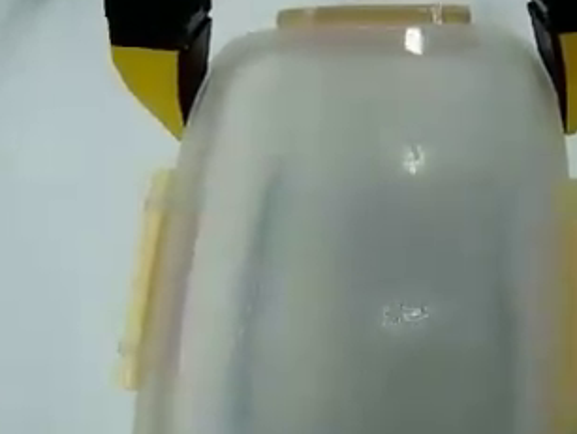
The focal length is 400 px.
What's the range from the camera to the spot at pixel (91, 226)? Round it.
Approx. 21 centimetres.
The spot at pixel (344, 51) is how far from the camera? Round it.
Approx. 14 centimetres.
Answer this for the image: the spot at pixel (104, 55) closer to the camera than the spot at pixel (76, 228)?
No.
Can you tell how far the spot at pixel (232, 113) is from the camera? Round it.
Approx. 14 centimetres.
Estimate depth: the spot at pixel (170, 164). Round it.
Approx. 20 centimetres.
